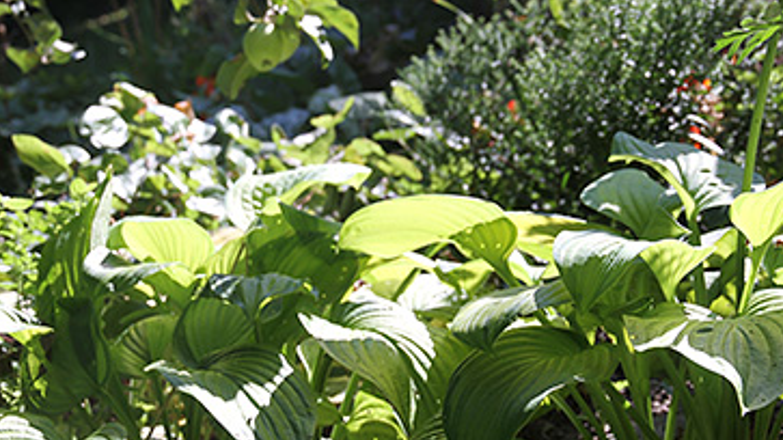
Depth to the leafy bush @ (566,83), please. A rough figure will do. Close to 207 cm.
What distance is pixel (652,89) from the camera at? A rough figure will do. Approximately 203 cm.
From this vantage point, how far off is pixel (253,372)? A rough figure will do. 136 cm from the camera.
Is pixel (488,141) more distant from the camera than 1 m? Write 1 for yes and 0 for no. 1
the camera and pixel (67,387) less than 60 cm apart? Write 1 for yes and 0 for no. 0
